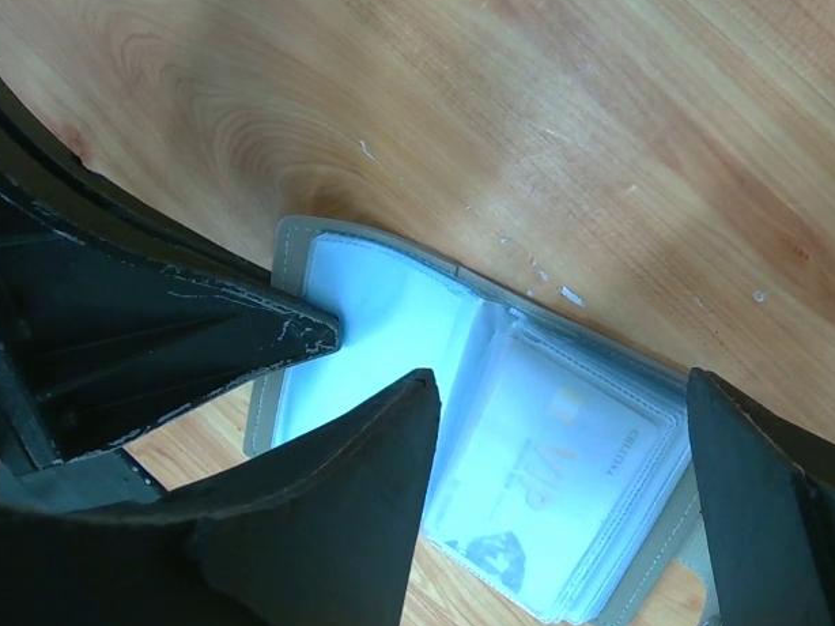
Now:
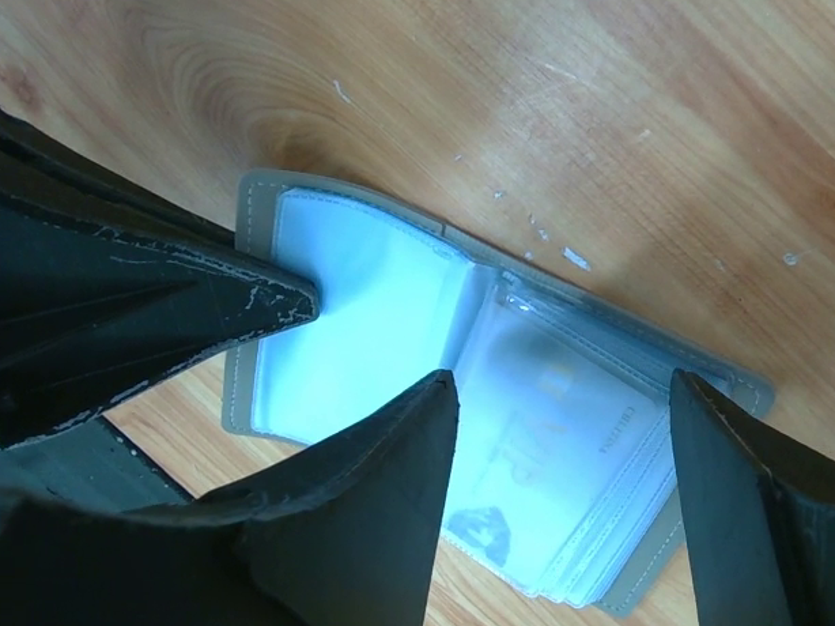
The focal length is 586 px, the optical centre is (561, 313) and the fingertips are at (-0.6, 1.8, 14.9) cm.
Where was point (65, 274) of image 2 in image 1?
[125, 306]
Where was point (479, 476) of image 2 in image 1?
[495, 502]
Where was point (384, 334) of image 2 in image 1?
[398, 364]
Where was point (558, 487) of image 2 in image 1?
[569, 510]
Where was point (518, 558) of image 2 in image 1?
[533, 583]
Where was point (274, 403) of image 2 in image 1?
[293, 428]
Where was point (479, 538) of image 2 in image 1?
[495, 564]
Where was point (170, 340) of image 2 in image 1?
[211, 367]
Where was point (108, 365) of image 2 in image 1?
[156, 388]
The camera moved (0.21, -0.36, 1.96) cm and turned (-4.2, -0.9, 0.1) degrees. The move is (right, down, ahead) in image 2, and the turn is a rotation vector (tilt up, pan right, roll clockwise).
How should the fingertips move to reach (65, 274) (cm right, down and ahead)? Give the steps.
Match in image 1: (125, 306)
Lens distortion: small
Corrected for the turn = (125, 306) rotated by (4.2, 0.9, -0.1) degrees = (138, 264)
Parallax in x = 138 - 65 = 73 px
Pixels from centre = 138 - 561 = -423 px
Depth = (focal length × move right - pixels from centre × move ahead) / parallax = (586 × 0.21 - (-423) × 1.96) / 73 = (123.06 - (-829.08)) / 73 = 952.14 / 73 = 13.0 cm
Right of the camera ≈ -11.2 cm
Down from the camera ≈ -0.9 cm
Offset = (right, down, depth) - fingertips = (-11.2, -0.9, 13.0) - (-0.6, 1.8, 14.9) = (-10.6, -2.7, -1.9) cm
Between the fingers? no
